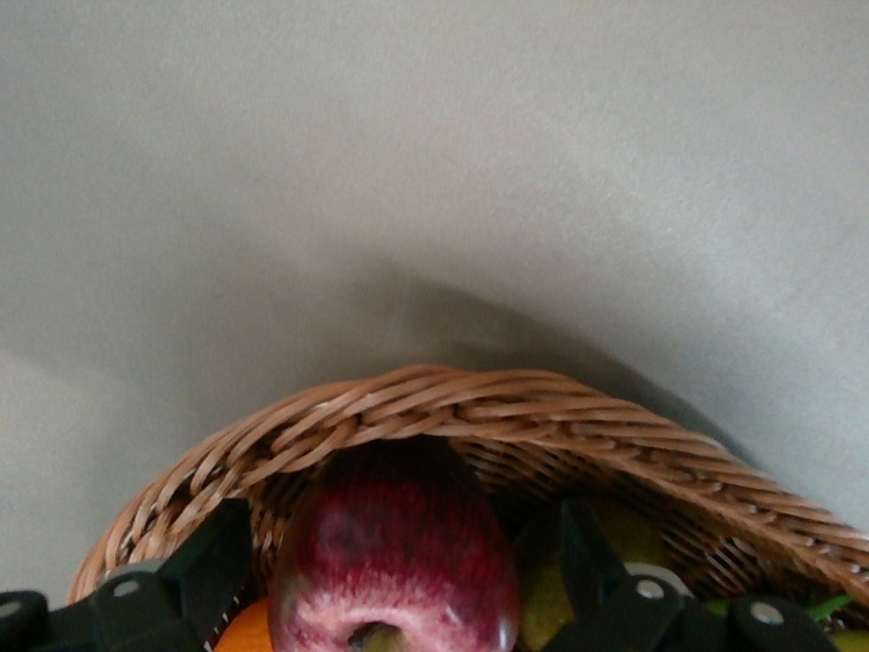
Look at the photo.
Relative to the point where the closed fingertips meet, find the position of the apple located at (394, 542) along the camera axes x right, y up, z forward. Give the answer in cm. (-0.1, 0.9, -3.1)
